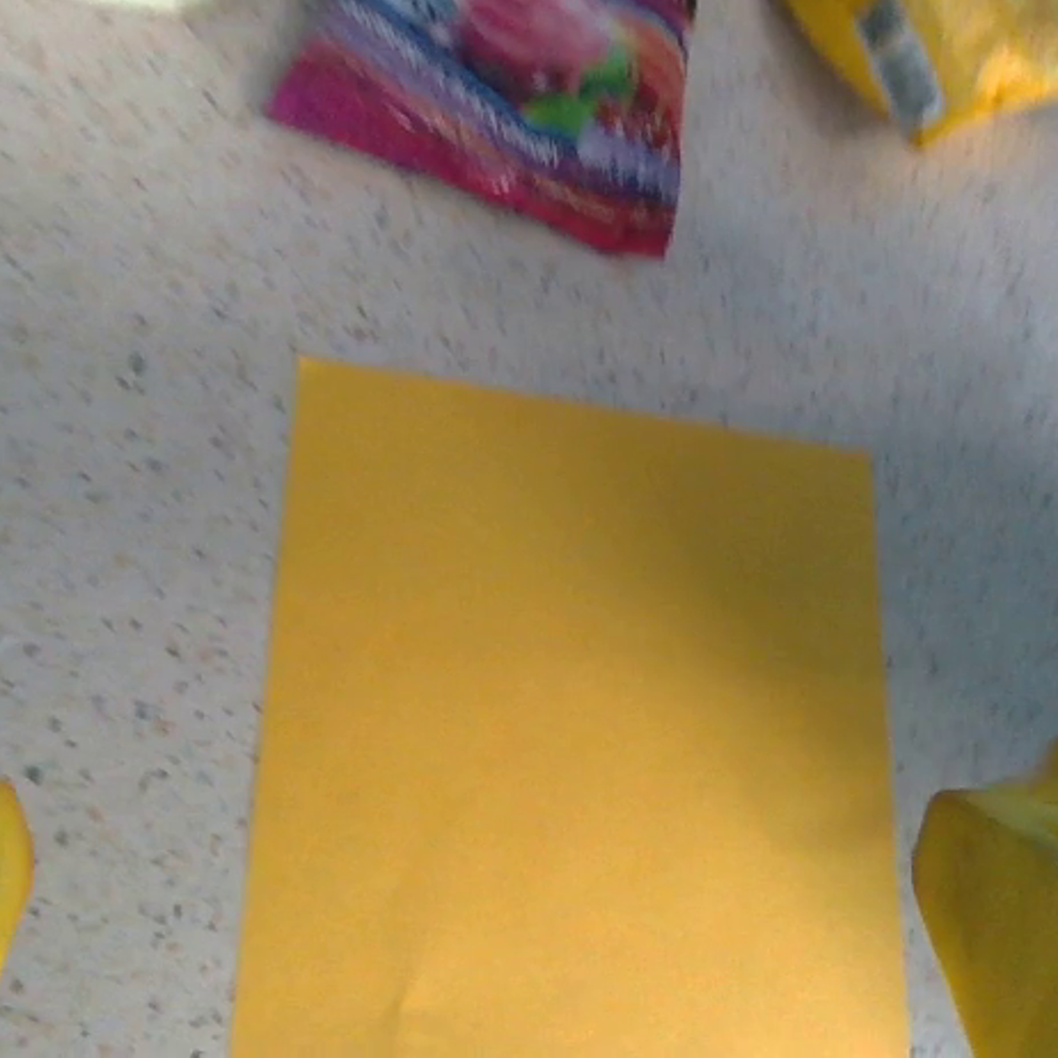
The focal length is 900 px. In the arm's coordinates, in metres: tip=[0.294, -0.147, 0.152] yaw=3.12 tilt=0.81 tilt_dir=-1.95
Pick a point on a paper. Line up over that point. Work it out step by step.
Paper: pixel (575, 811)
Going straight down, the gripper lands at: (276, 786)
Gap right in the image ≈ 0.081 m
Gap up in the image ≈ -0.007 m
Image right, in the arm's axes = (cos(yaw), sin(yaw)) = (cos(3.12), sin(3.12)) = (-1.000, 0.022)
Image up, in the arm's axes = (-sin(yaw), cos(yaw)) = (-0.022, -1.000)
Move = gap right × image right + gap up × image up = 0.081 × (-1.000, 0.022) + (-0.007) × (-0.022, -1.000) = (-0.081, 0.009) m
Goal = tip + move = (0.294, -0.147) + (-0.081, 0.009) = (0.213, -0.138) m
Length of the move = √((-0.081)² + 0.009²) = 0.081 m
Lined up to begin with (within 0.02 m)? 0.081 ≥ 0.02, so no
